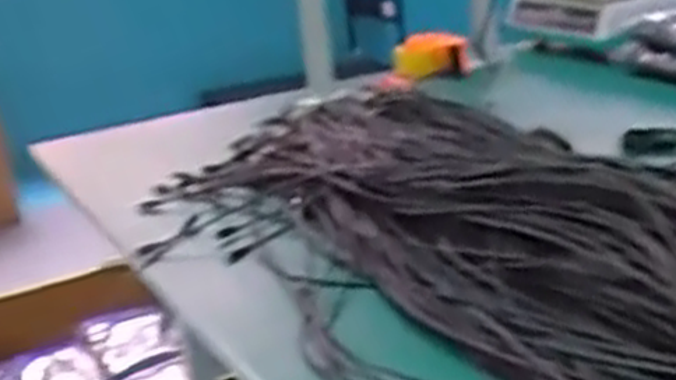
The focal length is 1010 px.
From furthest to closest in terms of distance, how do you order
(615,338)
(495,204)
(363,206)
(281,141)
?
(281,141)
(363,206)
(495,204)
(615,338)

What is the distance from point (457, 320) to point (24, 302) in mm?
2098

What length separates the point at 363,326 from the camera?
87.3 centimetres

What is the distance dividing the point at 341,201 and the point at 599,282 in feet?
1.148

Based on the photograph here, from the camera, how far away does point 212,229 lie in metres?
1.173

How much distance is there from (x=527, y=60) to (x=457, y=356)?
1.265 meters

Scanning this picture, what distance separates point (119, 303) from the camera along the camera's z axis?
2.591 metres

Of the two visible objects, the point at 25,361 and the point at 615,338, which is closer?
the point at 615,338

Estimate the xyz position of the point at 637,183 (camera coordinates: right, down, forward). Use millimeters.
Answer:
(266, -6, 884)

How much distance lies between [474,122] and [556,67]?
61.3 cm

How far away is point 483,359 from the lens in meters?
0.768

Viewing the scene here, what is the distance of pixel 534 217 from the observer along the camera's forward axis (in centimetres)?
92.6

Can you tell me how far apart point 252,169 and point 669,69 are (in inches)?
28.39

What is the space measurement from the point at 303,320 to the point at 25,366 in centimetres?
166.7

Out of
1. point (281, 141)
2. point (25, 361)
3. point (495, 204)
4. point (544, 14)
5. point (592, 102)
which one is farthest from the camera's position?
point (25, 361)

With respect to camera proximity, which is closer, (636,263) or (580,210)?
(636,263)

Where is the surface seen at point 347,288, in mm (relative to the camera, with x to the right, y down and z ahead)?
(9, 91, 939)

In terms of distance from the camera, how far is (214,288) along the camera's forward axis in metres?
1.057

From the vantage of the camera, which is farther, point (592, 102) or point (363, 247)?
point (592, 102)

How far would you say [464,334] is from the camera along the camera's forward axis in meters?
0.796

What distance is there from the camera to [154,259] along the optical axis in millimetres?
1091

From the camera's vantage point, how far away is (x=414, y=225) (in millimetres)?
1015

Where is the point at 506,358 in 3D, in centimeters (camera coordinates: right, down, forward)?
(12.7, 12.7, 75.7)
